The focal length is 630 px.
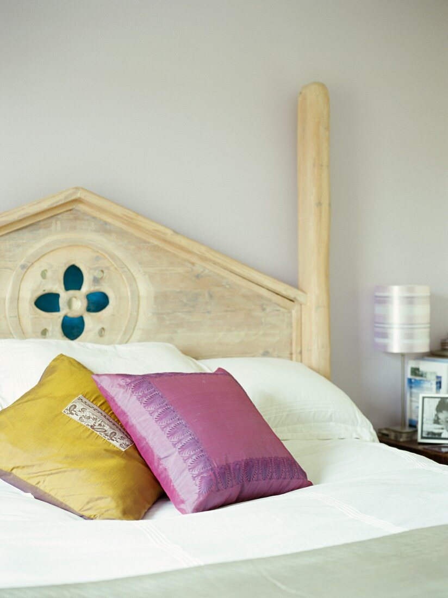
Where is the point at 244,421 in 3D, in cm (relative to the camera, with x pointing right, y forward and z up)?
(5, 151, -29)

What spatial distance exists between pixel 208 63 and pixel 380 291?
1.16 meters

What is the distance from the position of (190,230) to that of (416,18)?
1561mm

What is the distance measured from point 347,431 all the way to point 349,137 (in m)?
1.36

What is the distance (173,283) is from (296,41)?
3.94 feet

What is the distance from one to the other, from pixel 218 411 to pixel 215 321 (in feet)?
2.82

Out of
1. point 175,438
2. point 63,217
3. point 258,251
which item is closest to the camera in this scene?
point 175,438

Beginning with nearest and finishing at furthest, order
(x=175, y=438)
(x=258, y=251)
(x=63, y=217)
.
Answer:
(x=175, y=438) < (x=63, y=217) < (x=258, y=251)

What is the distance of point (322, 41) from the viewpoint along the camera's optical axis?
2.72 m

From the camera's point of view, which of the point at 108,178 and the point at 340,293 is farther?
the point at 340,293

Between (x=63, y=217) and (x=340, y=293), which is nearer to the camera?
(x=63, y=217)

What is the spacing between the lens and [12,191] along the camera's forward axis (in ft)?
7.04

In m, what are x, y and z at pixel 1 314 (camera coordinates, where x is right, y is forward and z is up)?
(-0.71, 2.03, -0.05)

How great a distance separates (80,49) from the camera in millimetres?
2254

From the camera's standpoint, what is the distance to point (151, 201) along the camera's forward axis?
236 cm

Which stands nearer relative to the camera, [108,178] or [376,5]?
[108,178]

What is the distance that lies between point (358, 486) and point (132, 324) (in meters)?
1.04

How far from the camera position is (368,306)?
282cm

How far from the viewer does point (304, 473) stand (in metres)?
1.52

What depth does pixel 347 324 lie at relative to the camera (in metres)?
2.77

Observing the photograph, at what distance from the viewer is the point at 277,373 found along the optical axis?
2.14m

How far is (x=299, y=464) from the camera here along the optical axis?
1.68 m

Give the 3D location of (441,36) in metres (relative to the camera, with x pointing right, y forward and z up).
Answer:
(1.04, 3.03, 1.25)
